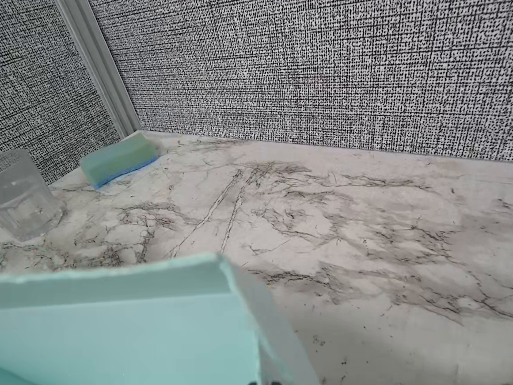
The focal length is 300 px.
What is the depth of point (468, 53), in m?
0.33
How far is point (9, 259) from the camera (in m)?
0.37
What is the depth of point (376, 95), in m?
0.40
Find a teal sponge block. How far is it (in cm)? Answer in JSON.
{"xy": [122, 158], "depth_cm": 47.8}
